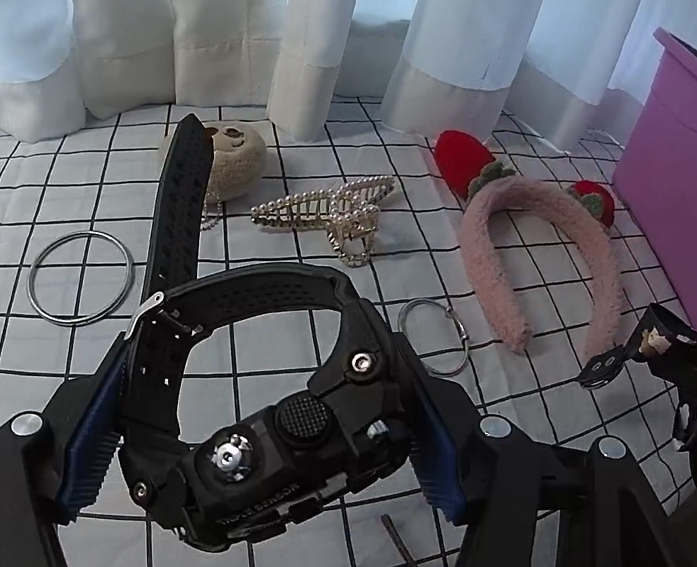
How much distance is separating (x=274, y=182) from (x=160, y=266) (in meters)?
0.22

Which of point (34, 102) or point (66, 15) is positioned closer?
point (66, 15)

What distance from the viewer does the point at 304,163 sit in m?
0.34

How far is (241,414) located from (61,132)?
0.954ft

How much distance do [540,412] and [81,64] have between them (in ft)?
1.43

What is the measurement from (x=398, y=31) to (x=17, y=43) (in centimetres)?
34.4

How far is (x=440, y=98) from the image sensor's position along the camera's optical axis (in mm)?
351

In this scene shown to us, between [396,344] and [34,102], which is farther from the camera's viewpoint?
[34,102]

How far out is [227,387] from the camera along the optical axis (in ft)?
0.74

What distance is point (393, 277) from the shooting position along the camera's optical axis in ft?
0.96

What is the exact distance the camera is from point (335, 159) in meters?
0.35

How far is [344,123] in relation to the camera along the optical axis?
389mm

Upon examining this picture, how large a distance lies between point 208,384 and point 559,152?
1.441 feet

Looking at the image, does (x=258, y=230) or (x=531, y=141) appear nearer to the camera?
(x=258, y=230)

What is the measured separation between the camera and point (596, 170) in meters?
0.45

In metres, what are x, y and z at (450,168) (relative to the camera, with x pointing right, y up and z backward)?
(0.087, 0.092, -0.347)

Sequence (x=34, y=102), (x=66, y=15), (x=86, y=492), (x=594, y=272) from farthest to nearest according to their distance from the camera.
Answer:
(x=594, y=272) > (x=34, y=102) > (x=66, y=15) > (x=86, y=492)

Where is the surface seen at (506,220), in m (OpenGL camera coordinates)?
(0.137, 0.050, -0.355)

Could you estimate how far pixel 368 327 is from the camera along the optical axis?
8.3 centimetres

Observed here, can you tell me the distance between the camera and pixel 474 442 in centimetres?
7.9

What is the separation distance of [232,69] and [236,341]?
242mm

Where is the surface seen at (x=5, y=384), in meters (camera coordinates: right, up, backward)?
(-0.187, -0.065, -0.185)

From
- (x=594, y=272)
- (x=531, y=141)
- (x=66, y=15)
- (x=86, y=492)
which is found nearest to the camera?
(x=86, y=492)
